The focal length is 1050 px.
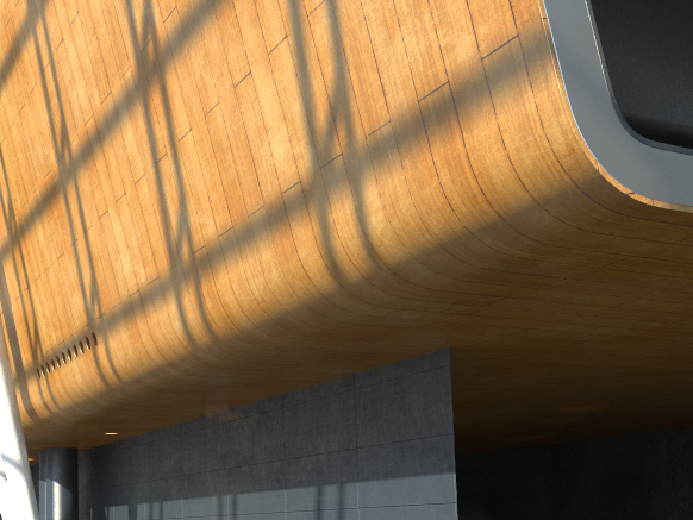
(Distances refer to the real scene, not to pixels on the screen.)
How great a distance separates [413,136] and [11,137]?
316 inches

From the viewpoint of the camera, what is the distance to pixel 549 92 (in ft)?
16.4

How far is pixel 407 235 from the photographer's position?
6203mm

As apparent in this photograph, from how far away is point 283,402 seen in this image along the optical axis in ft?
37.6

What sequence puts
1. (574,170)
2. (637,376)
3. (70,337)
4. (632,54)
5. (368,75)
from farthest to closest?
(632,54)
(70,337)
(637,376)
(368,75)
(574,170)

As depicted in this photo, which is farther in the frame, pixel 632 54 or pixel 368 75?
pixel 632 54

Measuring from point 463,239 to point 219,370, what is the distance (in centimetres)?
436

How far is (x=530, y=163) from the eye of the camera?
5.22 m

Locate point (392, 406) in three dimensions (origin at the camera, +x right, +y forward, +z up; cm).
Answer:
(42, 948, -133)

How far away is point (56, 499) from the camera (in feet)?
57.4

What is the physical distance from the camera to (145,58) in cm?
889

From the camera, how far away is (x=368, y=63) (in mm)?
6207

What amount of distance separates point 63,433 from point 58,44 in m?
6.71

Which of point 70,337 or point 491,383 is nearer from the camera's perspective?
point 491,383

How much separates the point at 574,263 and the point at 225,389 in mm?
5696

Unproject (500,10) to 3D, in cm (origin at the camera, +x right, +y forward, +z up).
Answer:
(73, 521, 117)

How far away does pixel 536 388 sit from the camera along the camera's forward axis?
463 inches

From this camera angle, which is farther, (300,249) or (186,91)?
(186,91)

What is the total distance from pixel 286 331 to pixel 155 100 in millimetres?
2291

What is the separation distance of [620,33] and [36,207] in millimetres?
7575

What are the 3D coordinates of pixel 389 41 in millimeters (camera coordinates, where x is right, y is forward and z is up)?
(236, 6000, 1186)

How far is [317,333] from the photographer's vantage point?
8.03 metres

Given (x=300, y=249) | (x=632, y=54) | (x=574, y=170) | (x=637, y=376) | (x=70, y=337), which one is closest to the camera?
(x=574, y=170)
